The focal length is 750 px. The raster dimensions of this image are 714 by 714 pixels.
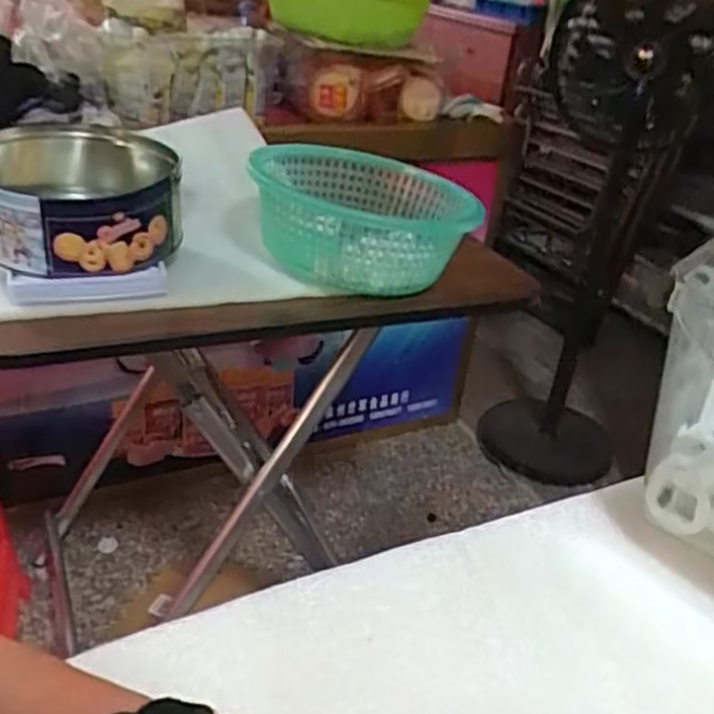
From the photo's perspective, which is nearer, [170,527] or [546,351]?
[170,527]

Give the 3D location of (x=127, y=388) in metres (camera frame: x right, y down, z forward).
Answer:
(-0.421, 0.059, 1.376)

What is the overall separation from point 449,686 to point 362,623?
0.047 meters

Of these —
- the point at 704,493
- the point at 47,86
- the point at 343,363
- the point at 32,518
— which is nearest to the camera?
the point at 704,493

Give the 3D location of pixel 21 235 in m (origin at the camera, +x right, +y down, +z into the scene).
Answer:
(-0.280, -0.102, 0.625)

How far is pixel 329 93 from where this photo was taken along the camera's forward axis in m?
1.369

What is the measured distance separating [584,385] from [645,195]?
0.526 meters

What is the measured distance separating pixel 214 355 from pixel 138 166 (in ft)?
2.129

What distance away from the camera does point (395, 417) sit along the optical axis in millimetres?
1725

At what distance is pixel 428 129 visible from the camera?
1.501m

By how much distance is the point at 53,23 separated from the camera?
1.230 meters

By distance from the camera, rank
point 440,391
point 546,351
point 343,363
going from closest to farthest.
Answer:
point 343,363 → point 440,391 → point 546,351

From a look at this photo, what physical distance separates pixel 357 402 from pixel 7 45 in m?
0.951

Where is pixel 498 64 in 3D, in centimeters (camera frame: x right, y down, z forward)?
(48.2, -100.0, 255.9)

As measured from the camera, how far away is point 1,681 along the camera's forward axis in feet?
0.872

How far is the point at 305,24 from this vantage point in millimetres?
1389

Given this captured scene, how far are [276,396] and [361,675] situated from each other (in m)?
1.214

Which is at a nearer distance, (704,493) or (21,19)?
(704,493)

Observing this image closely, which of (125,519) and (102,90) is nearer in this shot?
(102,90)

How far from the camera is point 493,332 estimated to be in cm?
187.8

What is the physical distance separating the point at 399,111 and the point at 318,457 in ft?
2.468

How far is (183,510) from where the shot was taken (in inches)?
57.96

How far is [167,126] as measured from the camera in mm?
1154
